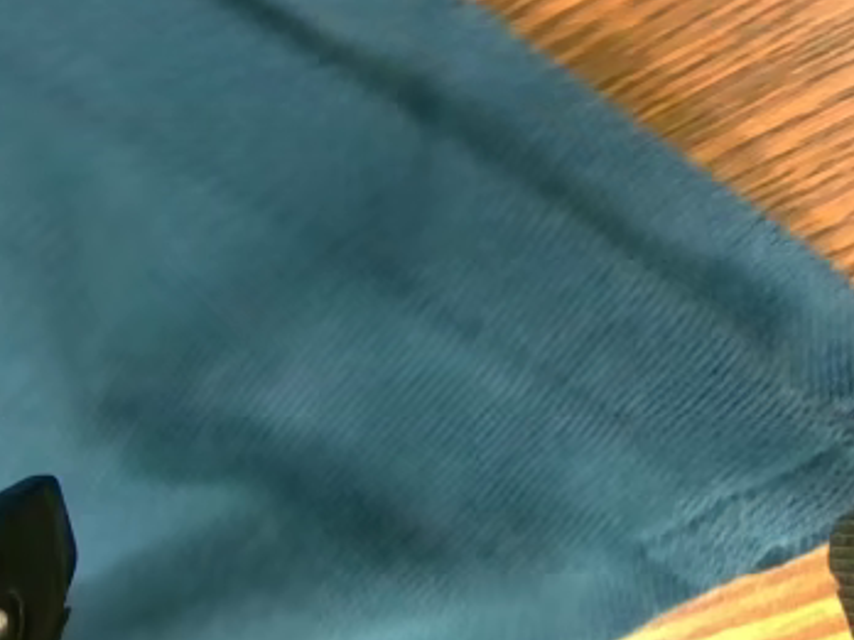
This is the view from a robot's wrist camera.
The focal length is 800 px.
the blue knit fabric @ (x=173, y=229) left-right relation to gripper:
left
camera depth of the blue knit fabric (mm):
89
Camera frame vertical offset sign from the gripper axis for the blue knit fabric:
up
